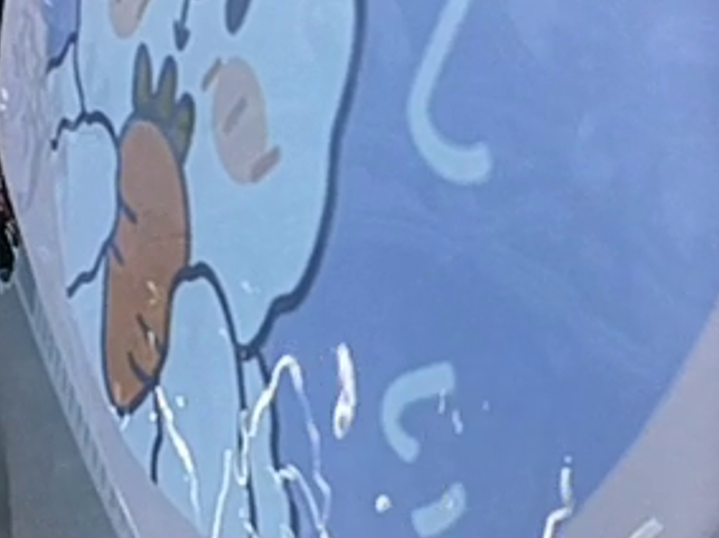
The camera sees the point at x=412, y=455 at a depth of 0.07 m.
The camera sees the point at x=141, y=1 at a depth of 0.12 m.
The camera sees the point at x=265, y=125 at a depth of 0.09 m.
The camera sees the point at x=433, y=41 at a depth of 0.07 m.
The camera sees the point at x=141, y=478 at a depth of 0.13 m.
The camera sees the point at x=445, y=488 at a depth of 0.07 m.
